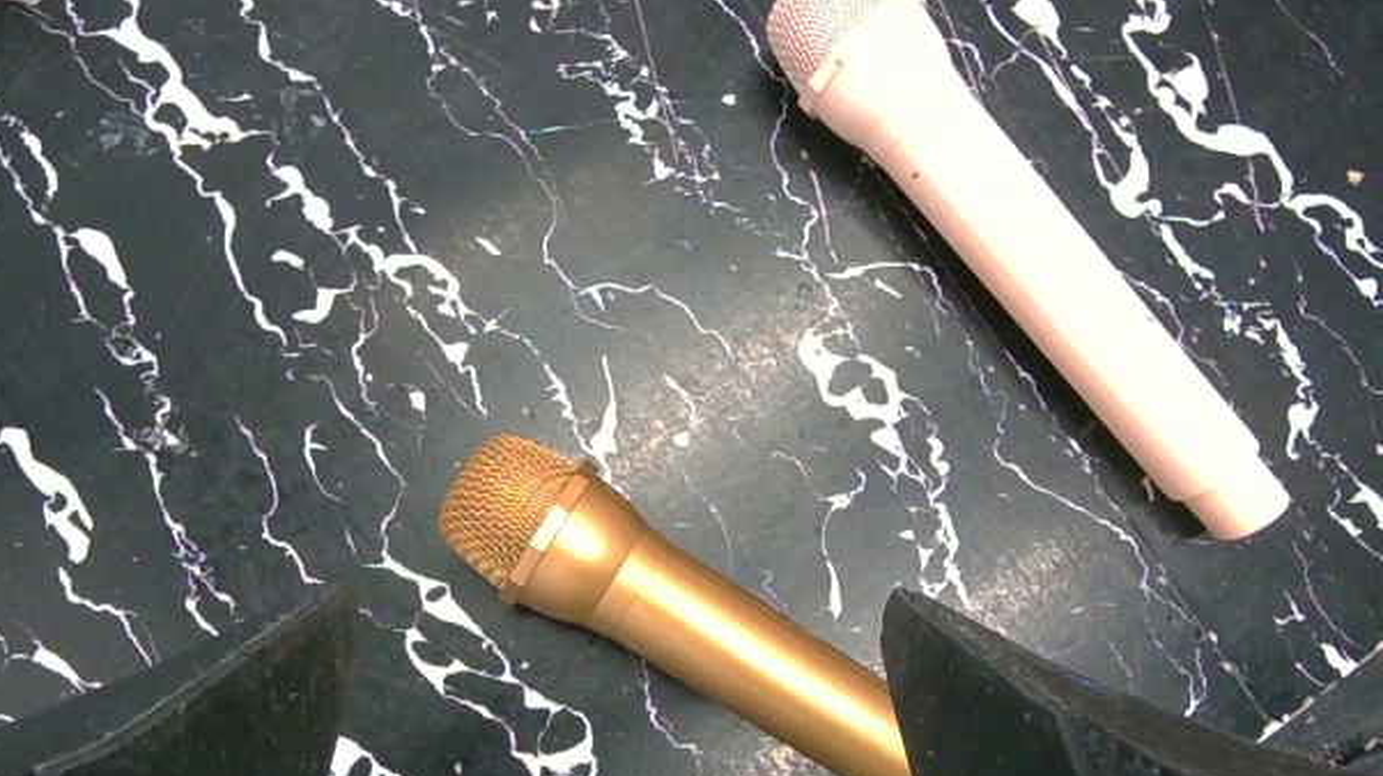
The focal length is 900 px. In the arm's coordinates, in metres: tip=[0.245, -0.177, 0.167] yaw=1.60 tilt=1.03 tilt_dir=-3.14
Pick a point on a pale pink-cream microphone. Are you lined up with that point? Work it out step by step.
Pale pink-cream microphone: at (860, 47)
Where the gripper would land if lowered straight down: (605, 625)
Offset right in the image ≈ 0.078 m
Offset up in the image ≈ 0.181 m
Image right, in the arm's axes = (cos(yaw), sin(yaw)) = (cos(1.60), sin(1.60)) = (-0.029, 1.000)
Image up, in the arm's axes = (-sin(yaw), cos(yaw)) = (-1.000, -0.029)
Move = offset right × image right + offset up × image up = 0.078 × (-0.029, 1.000) + 0.181 × (-1.000, -0.029) = (-0.183, 0.073) m
Target = tip + move = (0.245, -0.177) + (-0.183, 0.073) = (0.062, -0.104) m
Distance to move = √((-0.183)² + 0.073²) = 0.197 m
Lined up (within 0.02 m)? 0.197 ≥ 0.02, so no
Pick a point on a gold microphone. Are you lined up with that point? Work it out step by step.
Gold microphone: at (543, 529)
Where the gripper would land if lowered straight down: (605, 625)
Offset right in the image ≈ -0.018 m
Offset up in the image ≈ 0.027 m
Image right, in the arm's axes = (cos(yaw), sin(yaw)) = (cos(1.60), sin(1.60)) = (-0.029, 1.000)
Image up, in the arm's axes = (-sin(yaw), cos(yaw)) = (-1.000, -0.029)
Move = offset right × image right + offset up × image up = -0.018 × (-0.029, 1.000) + 0.027 × (-1.000, -0.029) = (-0.026, -0.019) m
Target = tip + move = (0.245, -0.177) + (-0.026, -0.019) = (0.219, -0.196) m
Distance to move = √((-0.026)² + (-0.019)²) = 0.032 m
Lined up (within 0.02 m)? 0.032 ≥ 0.02, so no
